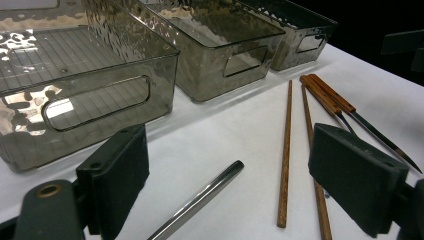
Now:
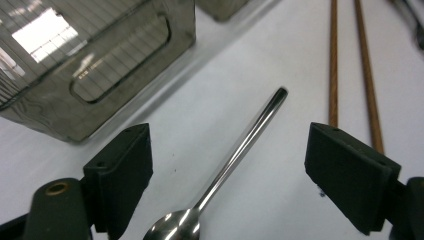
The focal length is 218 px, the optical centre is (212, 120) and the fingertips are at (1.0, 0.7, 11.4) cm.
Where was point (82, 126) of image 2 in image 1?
[35, 155]
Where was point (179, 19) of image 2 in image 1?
[159, 88]
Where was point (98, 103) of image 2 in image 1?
[63, 133]
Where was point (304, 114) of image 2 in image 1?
[256, 187]
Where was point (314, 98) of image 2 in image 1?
[267, 175]
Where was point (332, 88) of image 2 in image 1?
[284, 169]
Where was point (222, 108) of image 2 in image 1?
[180, 168]
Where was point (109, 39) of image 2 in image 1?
[93, 81]
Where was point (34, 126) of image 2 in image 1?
out of view
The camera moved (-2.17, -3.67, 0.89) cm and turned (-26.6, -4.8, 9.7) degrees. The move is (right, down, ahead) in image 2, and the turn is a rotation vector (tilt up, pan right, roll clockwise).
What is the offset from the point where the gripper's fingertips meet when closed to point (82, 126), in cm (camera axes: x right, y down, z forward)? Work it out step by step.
Match in image 1: (35, 155)
Lens distortion: small
Corrected for the turn = (35, 155) rotated by (26.6, 4.8, -9.7) degrees = (62, 80)
Shift in y = 80 − 126 = -46 px
Pixels from centre = 80 − 120 = -40 px
Depth = (focal length × move down − pixels from centre × move ahead) / shift = (218 × (-3.67) − (-40) × 0.89) / (-46) = (-800.06 − (-35.6)) / (-46) = -764.46 / (-46) = 16.6 cm
Right of the camera = (x − centre x) × depth / focal length = (82 − 212) × 16.6 / 218 = -9.9 cm
Down from the camera = (y − centre y) × depth / focal length = (126 − 120) × 16.6 / 218 = 0.5 cm
From the fingertips = (right, down, depth) − fingertips = (-9.9, 0.5, 16.6) − (1.0, 0.7, 11.4) = (-10.9, -0.2, 5.2) cm
If I closed now, would that point be between the fingertips? no
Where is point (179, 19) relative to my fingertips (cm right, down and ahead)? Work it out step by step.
Match in image 1: (159, 88)
Lens distortion: small
Corrected for the turn = (159, 88) rotated by (26.6, 4.8, -9.7) degrees = (155, -19)
Shift in y = -19 − 19 = -38 px
Pixels from centre = -19 − 120 = -139 px
Depth = (focal length × move down − pixels from centre × move ahead) / shift = (218 × (-3.67) − (-139) × 0.89) / (-38) = (-800.06 − (-123.71)) / (-38) = -676.35 / (-38) = 17.8 cm
Right of the camera = (x − centre x) × depth / focal length = (179 − 212) × 17.8 / 218 = -2.7 cm
Down from the camera = (y − centre y) × depth / focal length = (19 − 120) × 17.8 / 218 = -8.2 cm
From the fingertips = (right, down, depth) − fingertips = (-2.7, -8.2, 17.8) − (1.0, 0.7, 11.4) = (-3.7, -8.9, 6.4) cm
If I closed now, would that point be between the fingertips? no
